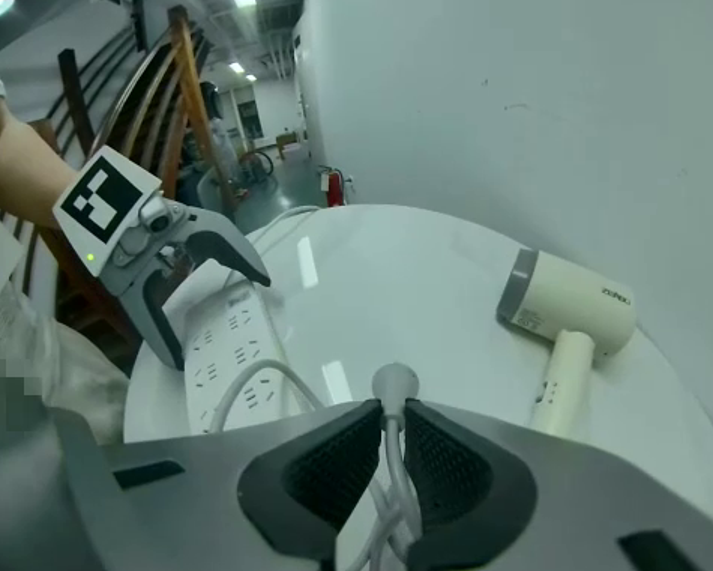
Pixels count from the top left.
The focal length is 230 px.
the depth at the cream hair dryer located at 566,310? Report lengths in centimetres.
13.4 centimeters
What's farther from the viewpoint: point 527,412 or point 520,96?
point 520,96
Camera-to-point 529,111 range? Report lengths in centimetres.
21.8 centimeters
40 centimeters: is point 446,292 farther than that from the camera? Return a boolean.
false
whats closer to the camera point 201,185 or point 469,463
point 469,463
What's the range from the camera to point 332,441? Report lengths in centimetres.
6.8 centimeters
